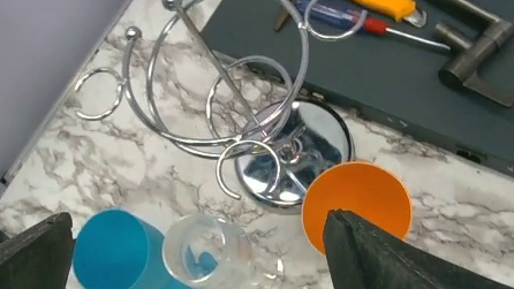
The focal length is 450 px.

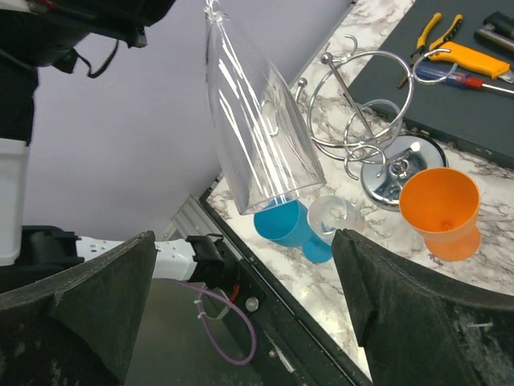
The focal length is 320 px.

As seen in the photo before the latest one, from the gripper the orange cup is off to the right.
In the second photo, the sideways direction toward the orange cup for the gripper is right.
